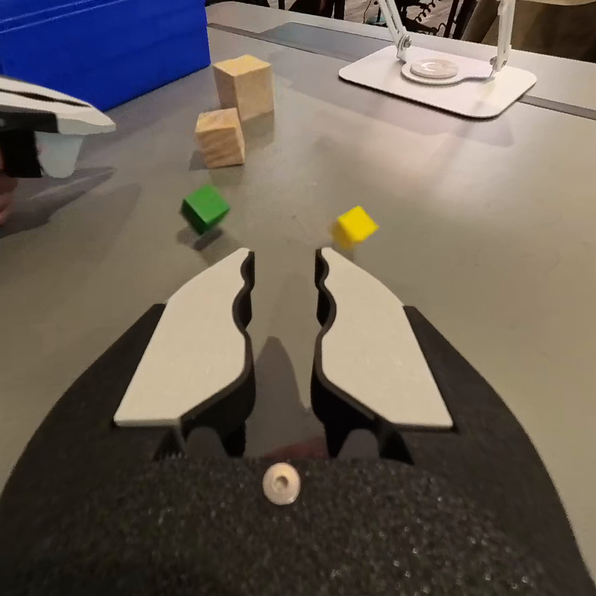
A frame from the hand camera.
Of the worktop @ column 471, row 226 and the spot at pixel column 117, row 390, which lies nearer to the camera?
spot at pixel column 117, row 390
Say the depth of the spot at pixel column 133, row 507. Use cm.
4.8
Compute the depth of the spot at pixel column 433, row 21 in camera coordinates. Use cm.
223.8
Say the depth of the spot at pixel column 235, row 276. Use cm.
10.4
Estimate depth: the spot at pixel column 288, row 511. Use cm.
4.9
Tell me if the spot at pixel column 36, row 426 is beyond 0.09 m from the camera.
yes
